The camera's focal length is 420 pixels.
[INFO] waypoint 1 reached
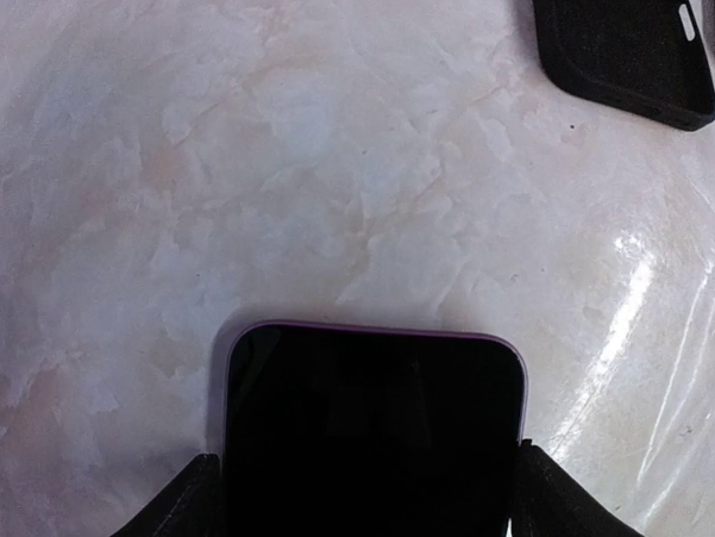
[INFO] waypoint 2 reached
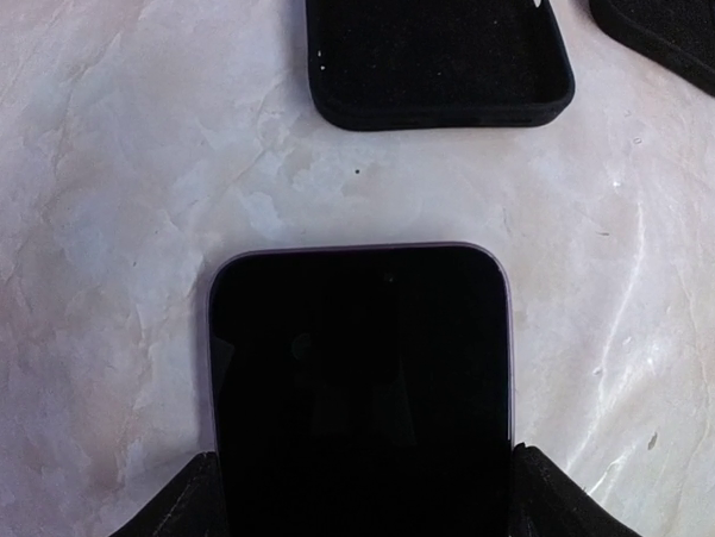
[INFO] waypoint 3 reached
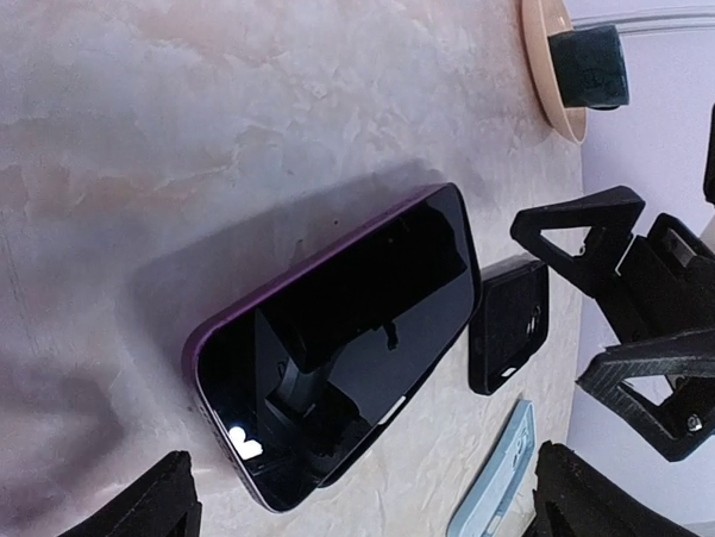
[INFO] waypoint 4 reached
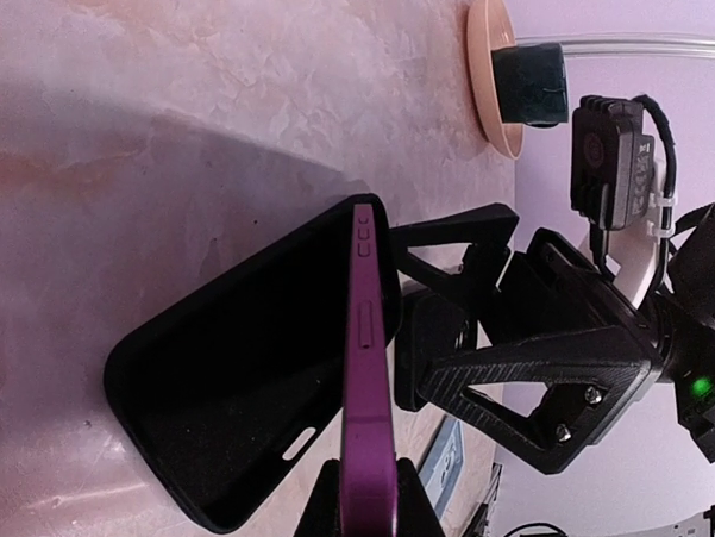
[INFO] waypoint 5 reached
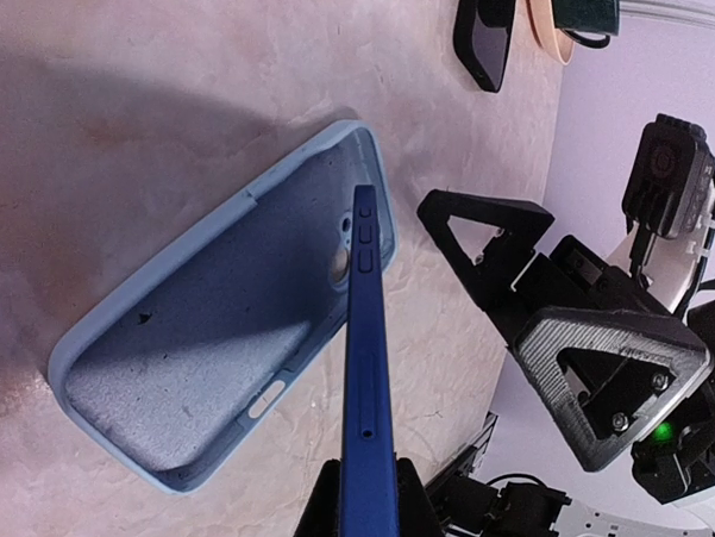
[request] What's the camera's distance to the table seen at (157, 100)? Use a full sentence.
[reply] The distance between the lens and the table seen at (157, 100) is 10.1 centimeters.
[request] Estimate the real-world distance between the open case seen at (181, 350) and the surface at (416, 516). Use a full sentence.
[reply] The distance of the open case seen at (181, 350) from the surface at (416, 516) is about 9.1 centimeters.
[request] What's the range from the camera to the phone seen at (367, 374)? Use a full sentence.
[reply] The distance from the camera to the phone seen at (367, 374) is 6.9 centimeters.
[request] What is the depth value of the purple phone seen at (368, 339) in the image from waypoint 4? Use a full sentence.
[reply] Along the camera's viewing axis, the purple phone seen at (368, 339) in the image from waypoint 4 is 9.2 centimeters out.
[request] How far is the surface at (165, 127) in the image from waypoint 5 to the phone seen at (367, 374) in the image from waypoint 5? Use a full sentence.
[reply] Between the surface at (165, 127) in the image from waypoint 5 and the phone seen at (367, 374) in the image from waypoint 5, the distance is 8.8 centimeters.
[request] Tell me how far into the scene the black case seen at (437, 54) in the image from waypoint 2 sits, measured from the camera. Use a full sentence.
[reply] The black case seen at (437, 54) in the image from waypoint 2 is at a depth of 11.0 centimeters.
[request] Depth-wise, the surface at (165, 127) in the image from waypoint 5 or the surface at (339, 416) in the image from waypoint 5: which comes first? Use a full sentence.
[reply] The surface at (165, 127) in the image from waypoint 5 and the surface at (339, 416) in the image from waypoint 5 differ in depth, and the closer of them is the surface at (165, 127) in the image from waypoint 5.
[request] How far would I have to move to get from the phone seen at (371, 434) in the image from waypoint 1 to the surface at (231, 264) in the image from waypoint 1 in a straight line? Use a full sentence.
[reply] The vector from the phone seen at (371, 434) in the image from waypoint 1 to the surface at (231, 264) in the image from waypoint 1 has a length of 5.4 centimeters.
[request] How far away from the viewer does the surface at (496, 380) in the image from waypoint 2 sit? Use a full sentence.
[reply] The photo places the surface at (496, 380) in the image from waypoint 2 at a depth of 9.3 centimeters.
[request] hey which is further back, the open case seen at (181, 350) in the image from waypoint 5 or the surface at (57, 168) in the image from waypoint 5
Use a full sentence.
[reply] Of the open case seen at (181, 350) in the image from waypoint 5 and the surface at (57, 168) in the image from waypoint 5, the one sitting further away is the open case seen at (181, 350) in the image from waypoint 5.
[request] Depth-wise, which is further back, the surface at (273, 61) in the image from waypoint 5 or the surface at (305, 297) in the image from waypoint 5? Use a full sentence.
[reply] Between the surface at (273, 61) in the image from waypoint 5 and the surface at (305, 297) in the image from waypoint 5, the more distant from the lens is the surface at (305, 297) in the image from waypoint 5.
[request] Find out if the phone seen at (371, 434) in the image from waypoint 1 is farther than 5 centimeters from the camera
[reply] Yes.
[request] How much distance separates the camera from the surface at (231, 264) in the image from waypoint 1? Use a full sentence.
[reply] The range from the camera to the surface at (231, 264) in the image from waypoint 1 is 10.3 centimeters.
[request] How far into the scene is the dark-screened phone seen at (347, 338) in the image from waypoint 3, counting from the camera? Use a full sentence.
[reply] The dark-screened phone seen at (347, 338) in the image from waypoint 3 has a depth from the camera of 13.8 centimeters.
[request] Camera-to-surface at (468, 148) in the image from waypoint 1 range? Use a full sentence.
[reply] The camera sees the surface at (468, 148) in the image from waypoint 1 at a depth of 11.0 centimeters.
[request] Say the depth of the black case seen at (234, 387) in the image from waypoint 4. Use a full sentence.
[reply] Measured from the camera, the black case seen at (234, 387) in the image from waypoint 4 is 12.7 centimeters away.
